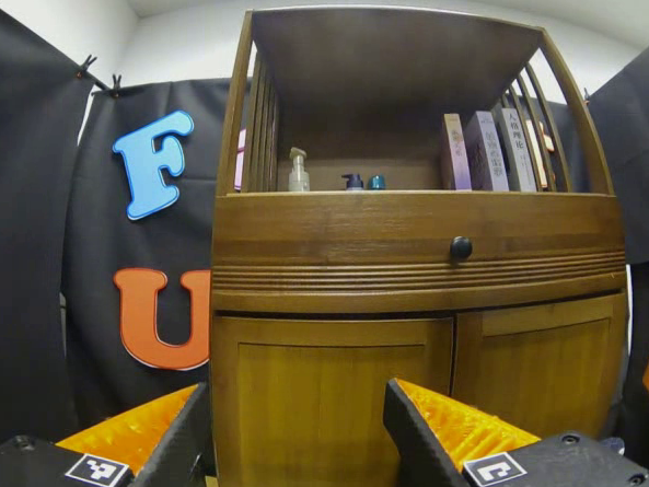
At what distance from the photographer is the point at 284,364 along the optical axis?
34.5cm

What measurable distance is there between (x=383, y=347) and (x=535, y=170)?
521 millimetres

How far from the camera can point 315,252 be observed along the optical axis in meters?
0.369

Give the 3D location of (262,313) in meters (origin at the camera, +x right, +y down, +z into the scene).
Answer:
(-0.064, 0.083, 0.355)

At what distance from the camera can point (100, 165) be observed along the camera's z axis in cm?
84.3

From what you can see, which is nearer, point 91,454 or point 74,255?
point 91,454

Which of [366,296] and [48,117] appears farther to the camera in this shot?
[48,117]

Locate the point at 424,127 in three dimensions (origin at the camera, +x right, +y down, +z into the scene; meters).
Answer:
(0.257, -0.332, 0.821)

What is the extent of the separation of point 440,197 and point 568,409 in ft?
1.213

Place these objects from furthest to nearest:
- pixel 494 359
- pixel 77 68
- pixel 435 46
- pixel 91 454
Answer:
pixel 77 68 > pixel 435 46 > pixel 494 359 > pixel 91 454

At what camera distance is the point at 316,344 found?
34.7cm

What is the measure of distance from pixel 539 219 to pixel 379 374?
27.9 centimetres

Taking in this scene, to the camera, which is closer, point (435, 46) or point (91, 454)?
point (91, 454)

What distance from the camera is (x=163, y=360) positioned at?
30.06 inches

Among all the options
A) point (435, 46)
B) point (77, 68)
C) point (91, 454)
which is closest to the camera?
point (91, 454)

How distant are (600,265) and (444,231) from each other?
9.23 inches

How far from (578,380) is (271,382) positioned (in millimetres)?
388

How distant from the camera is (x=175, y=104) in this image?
0.947 meters

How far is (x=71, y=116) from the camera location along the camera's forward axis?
0.755m

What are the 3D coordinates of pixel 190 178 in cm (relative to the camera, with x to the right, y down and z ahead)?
(-36.0, -19.8, 88.2)

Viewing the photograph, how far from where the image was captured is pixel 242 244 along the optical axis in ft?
1.223

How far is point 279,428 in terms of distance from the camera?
0.338 meters

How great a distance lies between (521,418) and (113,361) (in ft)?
2.928
